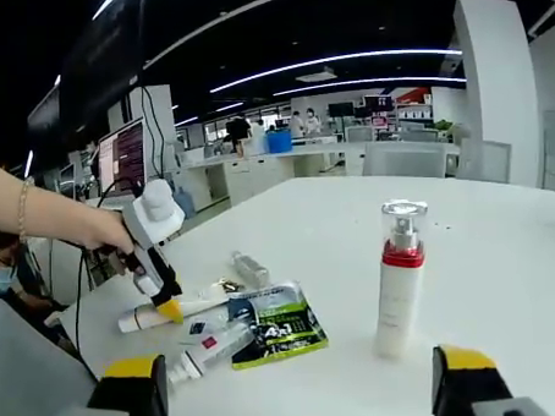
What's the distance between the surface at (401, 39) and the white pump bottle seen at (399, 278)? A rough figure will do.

roughly 484 centimeters

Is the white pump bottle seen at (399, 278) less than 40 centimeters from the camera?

Yes.

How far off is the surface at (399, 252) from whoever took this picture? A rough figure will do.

20 centimeters from the camera.

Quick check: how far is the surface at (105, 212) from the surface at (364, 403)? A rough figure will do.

Approximately 36 centimeters.

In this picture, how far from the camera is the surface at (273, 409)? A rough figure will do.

It's 19 centimeters away.

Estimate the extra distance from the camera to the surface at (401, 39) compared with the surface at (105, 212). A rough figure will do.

Estimated 311 centimeters.

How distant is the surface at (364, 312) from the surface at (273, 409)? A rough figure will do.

About 18 centimeters apart.

